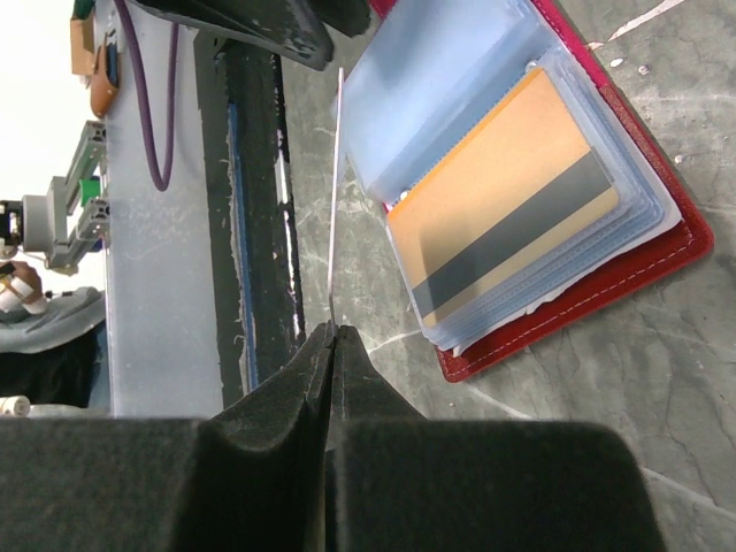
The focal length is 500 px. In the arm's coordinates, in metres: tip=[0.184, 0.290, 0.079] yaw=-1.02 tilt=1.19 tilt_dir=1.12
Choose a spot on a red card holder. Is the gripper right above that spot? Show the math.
Red card holder: pixel (635, 269)
Where the gripper would land: (461, 327)
Offset right in the picture ≈ 0.058 m
Offset up in the picture ≈ 0.020 m
Picture right, in the arm's axes = (cos(yaw), sin(yaw)) = (cos(-1.02), sin(-1.02)) = (0.523, -0.852)
Picture up, in the arm's axes = (-sin(yaw), cos(yaw)) = (0.852, 0.523)
Move = offset right * picture right + offset up * picture up = 0.058 * (0.523, -0.852) + 0.020 * (0.852, 0.523) = (0.047, -0.039) m
Goal = tip + move = (0.184, 0.290) + (0.047, -0.039) = (0.231, 0.251) m
Distance to move = sqrt(0.047^2 + (-0.039)^2) = 0.061 m
Lined up (within 0.02 m)? 0.061 >= 0.02, so no
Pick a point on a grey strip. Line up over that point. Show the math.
Grey strip: pixel (574, 189)
Where the gripper would land: (461, 327)
Offset right in the picture ≈ 0.044 m
Offset up in the picture ≈ 0.043 m
Picture right, in the arm's axes = (cos(yaw), sin(yaw)) = (cos(-1.02), sin(-1.02)) = (0.523, -0.852)
Picture up, in the arm's axes = (-sin(yaw), cos(yaw)) = (0.852, 0.523)
Move = offset right * picture right + offset up * picture up = 0.044 * (0.523, -0.852) + 0.043 * (0.852, 0.523) = (0.060, -0.015) m
Goal = tip + move = (0.184, 0.290) + (0.060, -0.015) = (0.244, 0.275) m
Distance to move = sqrt(0.060^2 + (-0.015)^2) = 0.062 m
Lined up to begin with (within 0.02 m)? 0.062 >= 0.02, so no
